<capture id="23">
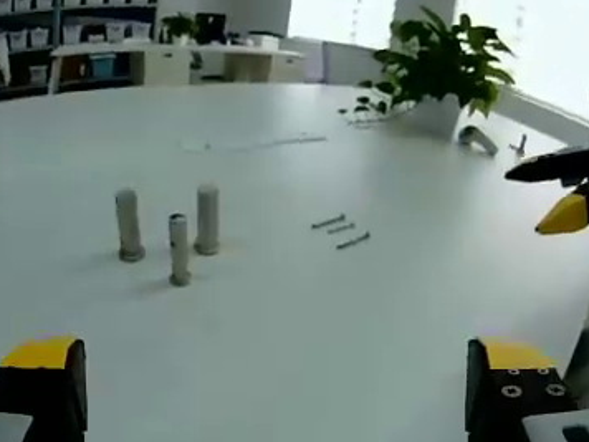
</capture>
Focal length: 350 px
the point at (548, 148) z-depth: 120 centimetres
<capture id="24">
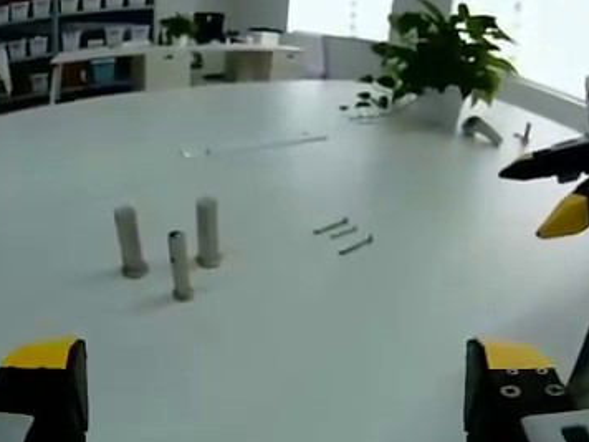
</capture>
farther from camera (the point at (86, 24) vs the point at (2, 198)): the point at (86, 24)
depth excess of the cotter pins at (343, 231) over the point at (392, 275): 6 centimetres
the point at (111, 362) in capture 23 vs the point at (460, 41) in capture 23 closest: the point at (111, 362) in capture 23
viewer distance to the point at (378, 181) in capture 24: 54 centimetres
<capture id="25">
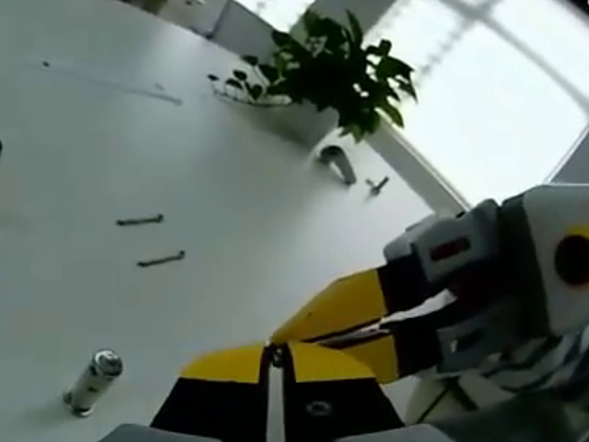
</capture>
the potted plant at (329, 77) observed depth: 84 centimetres
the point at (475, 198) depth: 223 centimetres
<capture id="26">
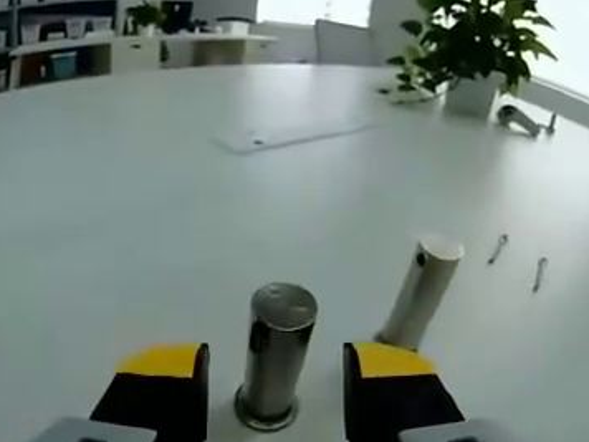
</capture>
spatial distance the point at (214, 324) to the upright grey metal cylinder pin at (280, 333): 8 centimetres
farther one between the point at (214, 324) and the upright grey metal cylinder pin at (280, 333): the point at (214, 324)
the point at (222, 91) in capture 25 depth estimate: 76 centimetres
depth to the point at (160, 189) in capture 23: 42 centimetres
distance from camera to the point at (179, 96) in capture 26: 56 centimetres
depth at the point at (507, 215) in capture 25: 16 centimetres
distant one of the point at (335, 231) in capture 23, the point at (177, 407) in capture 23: the point at (335, 231) in capture 23
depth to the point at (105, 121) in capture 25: 36 centimetres
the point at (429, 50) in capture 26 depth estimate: 75 centimetres
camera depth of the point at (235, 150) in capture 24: 60 centimetres
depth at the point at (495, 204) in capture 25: 16 centimetres
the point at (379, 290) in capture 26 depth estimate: 21 centimetres
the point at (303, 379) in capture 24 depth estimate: 23 centimetres
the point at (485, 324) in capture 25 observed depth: 15 centimetres
